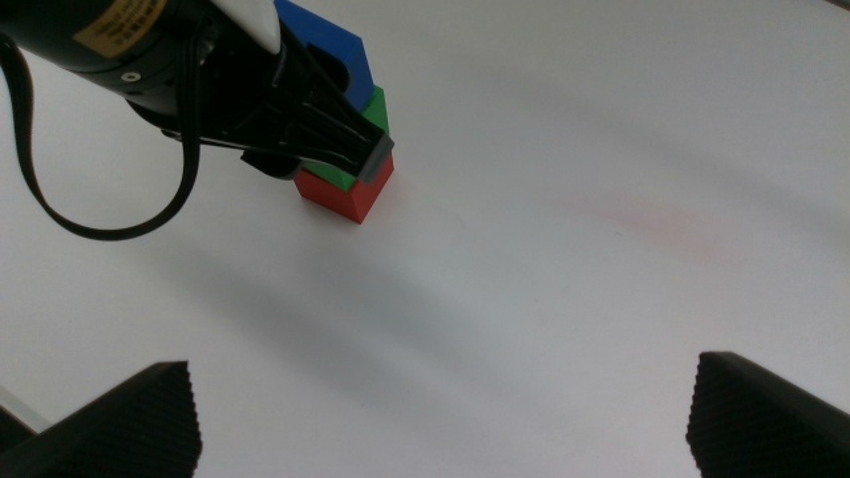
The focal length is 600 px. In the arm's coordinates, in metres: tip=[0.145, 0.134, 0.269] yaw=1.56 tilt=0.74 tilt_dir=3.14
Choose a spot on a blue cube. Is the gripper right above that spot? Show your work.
Blue cube: at (348, 48)
Going straight down, the gripper lands at: (441, 455)
Offset right in the image ≈ -0.047 m
Offset up in the image ≈ 0.183 m
Image right, in the arm's axes = (cos(yaw), sin(yaw)) = (cos(1.56), sin(1.56)) = (0.011, 1.000)
Image up, in the arm's axes = (-sin(yaw), cos(yaw)) = (-1.000, 0.011)
Move = offset right * image right + offset up * image up = -0.047 * (0.011, 1.000) + 0.183 * (-1.000, 0.011) = (-0.184, -0.045) m
Target = tip + move = (0.145, 0.134) + (-0.184, -0.045) = (-0.039, 0.089) m
Distance to move = sqrt((-0.184)^2 + (-0.045)^2) = 0.189 m
Lined up (within 0.02 m)? 0.189 >= 0.02, so no
